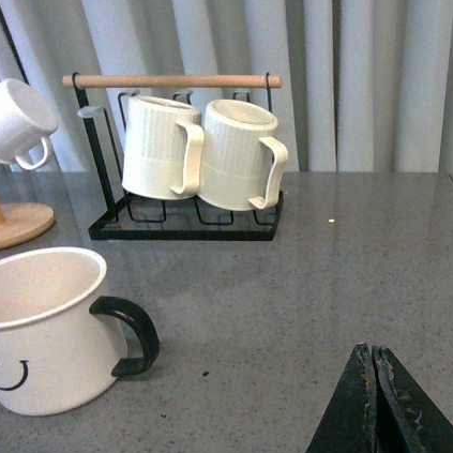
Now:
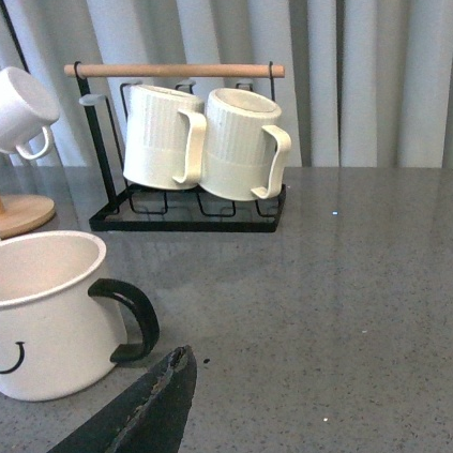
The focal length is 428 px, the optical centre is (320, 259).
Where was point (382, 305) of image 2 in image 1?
[378, 316]
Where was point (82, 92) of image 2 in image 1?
[81, 103]
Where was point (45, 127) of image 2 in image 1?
[44, 138]
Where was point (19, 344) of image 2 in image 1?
[23, 362]
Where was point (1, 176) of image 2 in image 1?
[0, 182]
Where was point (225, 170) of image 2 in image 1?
[223, 181]
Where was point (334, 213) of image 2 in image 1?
[331, 220]
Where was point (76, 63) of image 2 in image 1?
[74, 74]
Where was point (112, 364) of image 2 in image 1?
[114, 378]
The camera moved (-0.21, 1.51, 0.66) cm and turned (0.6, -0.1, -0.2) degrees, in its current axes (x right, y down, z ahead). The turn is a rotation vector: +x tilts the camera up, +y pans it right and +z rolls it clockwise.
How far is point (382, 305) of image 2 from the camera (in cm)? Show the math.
Match in image 1: (378, 316)
Lens distortion: small
Corrected for the turn = (378, 316) rotated by (-0.6, 0.1, 0.2) degrees = (379, 321)
Parallax in y = 321 - 305 = 16 px
Pixels from centre = 321 - 259 = 62 px
Depth = (focal length * move down - pixels from centre * move ahead) / parallax = (428 * 1.51 - 62 * 0.66) / 16 = (646.28 - 40.92) / 16 = 605.36 / 16 = 37.8 cm
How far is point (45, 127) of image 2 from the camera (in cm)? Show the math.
Match in image 1: (44, 138)
Lens distortion: small
Corrected for the turn = (44, 138) rotated by (-0.6, 0.1, 0.2) degrees = (46, 142)
Parallax in y = 142 - 127 = 15 px
Pixels from centre = 142 - 259 = -117 px
Depth = (focal length * move down - pixels from centre * move ahead) / parallax = (428 * 1.51 - (-117) * 0.66) / 15 = (646.28 - (-77.22)) / 15 = 723.5 / 15 = 48.2 cm
